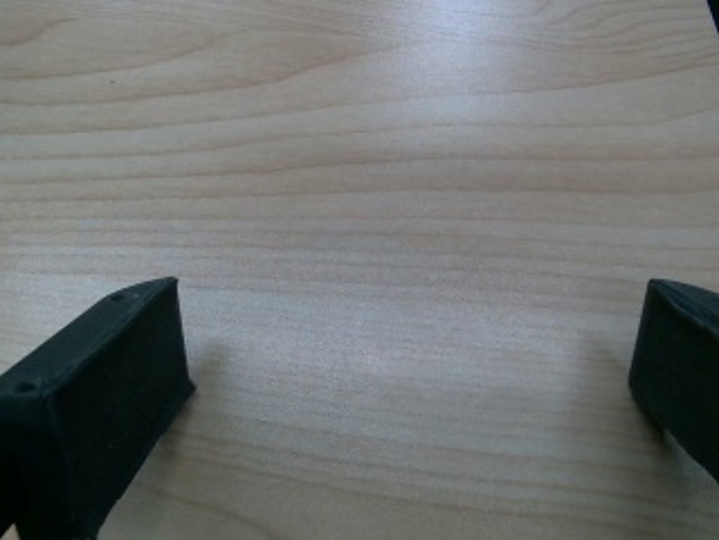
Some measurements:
distance from camera to pixel (x=704, y=118): 0.14 meters
range to pixel (x=713, y=466): 0.07 meters
farther one between pixel (x=517, y=129) and pixel (x=86, y=356): pixel (x=517, y=129)
deeper object, pixel (x=32, y=183) vs pixel (x=578, y=424): pixel (x=32, y=183)
pixel (x=612, y=70) observed depth: 0.14 meters
